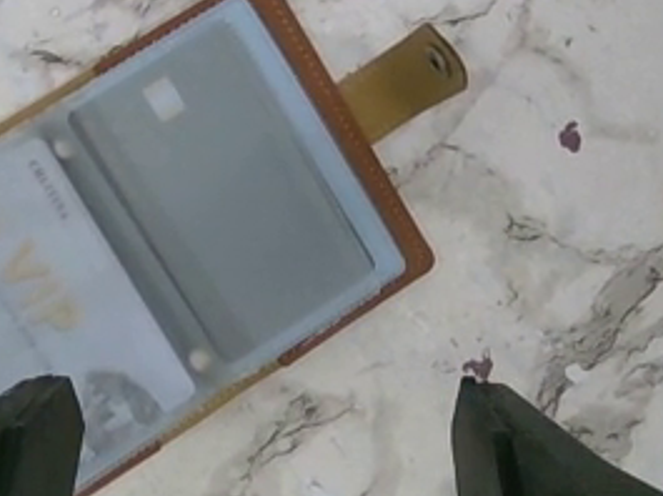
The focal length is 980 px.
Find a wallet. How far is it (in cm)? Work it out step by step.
Pixel: (186, 216)
Opposite edges: (71, 80), (254, 379)
Size in pixels = sqrt((254 - 71)^2 + (379 - 80)^2) = 351 px
Physical size ≈ 10.1 cm
Depth = focal length * physical size / size in pixels = 980 * 10.1 / 351 = 28.2 cm
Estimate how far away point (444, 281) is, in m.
0.31
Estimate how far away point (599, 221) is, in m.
0.32
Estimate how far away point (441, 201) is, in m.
0.31
